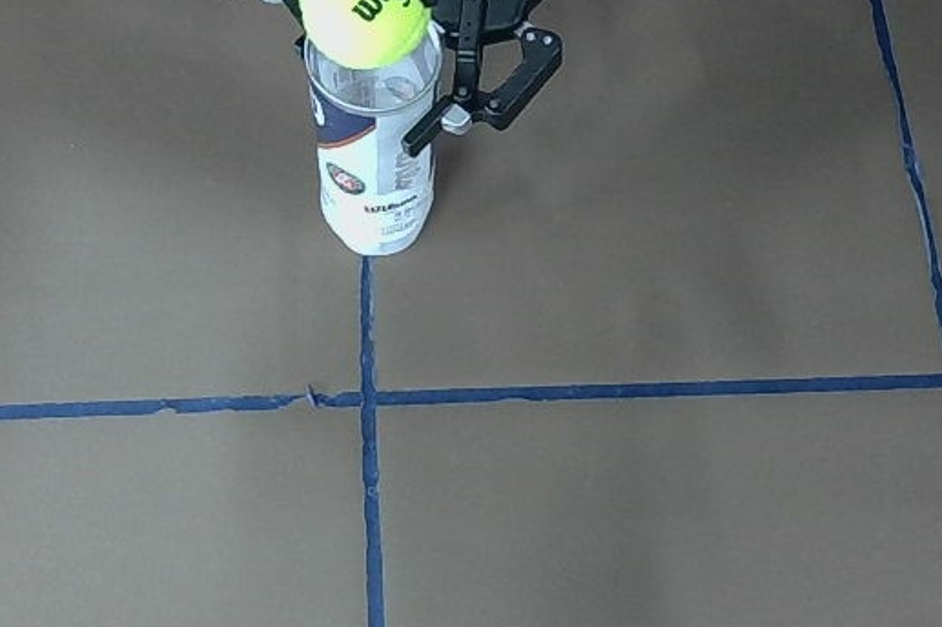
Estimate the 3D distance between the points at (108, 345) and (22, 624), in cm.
18.3
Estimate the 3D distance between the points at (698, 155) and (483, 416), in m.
0.26
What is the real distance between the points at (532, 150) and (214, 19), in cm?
26.2
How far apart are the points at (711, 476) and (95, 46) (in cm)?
53.8
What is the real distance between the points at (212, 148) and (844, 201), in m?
0.46
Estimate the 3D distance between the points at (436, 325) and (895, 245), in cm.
33.3
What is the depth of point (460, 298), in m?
0.87
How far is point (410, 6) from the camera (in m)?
0.63
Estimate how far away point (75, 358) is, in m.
0.84
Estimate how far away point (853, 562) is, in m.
0.81
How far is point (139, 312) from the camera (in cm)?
85.0
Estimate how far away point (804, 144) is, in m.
0.93
